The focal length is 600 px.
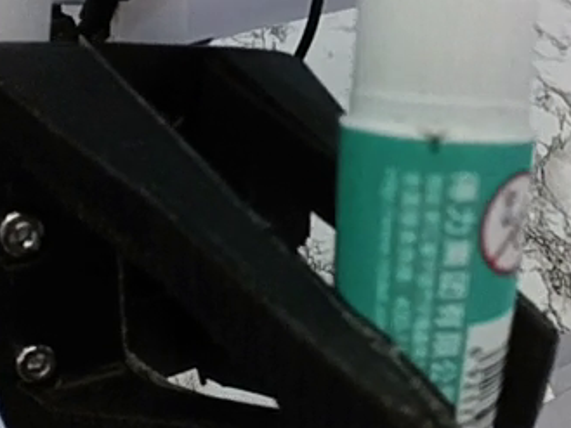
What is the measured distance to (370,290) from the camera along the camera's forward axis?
0.183 ft

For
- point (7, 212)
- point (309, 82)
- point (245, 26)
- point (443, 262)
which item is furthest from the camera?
point (245, 26)

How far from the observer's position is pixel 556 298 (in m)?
0.438

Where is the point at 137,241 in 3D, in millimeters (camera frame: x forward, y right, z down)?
(66, -16, 3)

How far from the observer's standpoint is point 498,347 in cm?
5.7

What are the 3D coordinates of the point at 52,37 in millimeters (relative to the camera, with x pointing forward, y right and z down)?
(114, -49, -35)

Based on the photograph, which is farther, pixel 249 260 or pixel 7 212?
pixel 7 212

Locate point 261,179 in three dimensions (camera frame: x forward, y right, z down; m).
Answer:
(0.107, -0.004, -0.006)

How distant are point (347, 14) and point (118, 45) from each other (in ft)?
2.193

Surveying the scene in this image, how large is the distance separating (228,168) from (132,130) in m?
0.040

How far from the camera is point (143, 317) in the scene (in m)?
0.113

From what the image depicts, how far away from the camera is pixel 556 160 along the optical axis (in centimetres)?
52.0

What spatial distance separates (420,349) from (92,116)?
0.158ft

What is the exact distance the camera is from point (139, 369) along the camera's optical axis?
94 millimetres

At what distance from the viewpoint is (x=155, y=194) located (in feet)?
0.209

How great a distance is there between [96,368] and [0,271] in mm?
22

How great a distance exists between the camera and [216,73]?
10.8cm

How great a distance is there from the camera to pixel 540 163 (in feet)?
1.711

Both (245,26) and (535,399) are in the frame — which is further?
(245,26)

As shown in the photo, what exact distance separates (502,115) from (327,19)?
27.93 inches

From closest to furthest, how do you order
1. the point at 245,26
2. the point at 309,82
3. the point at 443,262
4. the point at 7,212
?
1. the point at 443,262
2. the point at 7,212
3. the point at 309,82
4. the point at 245,26

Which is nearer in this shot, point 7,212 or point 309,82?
point 7,212
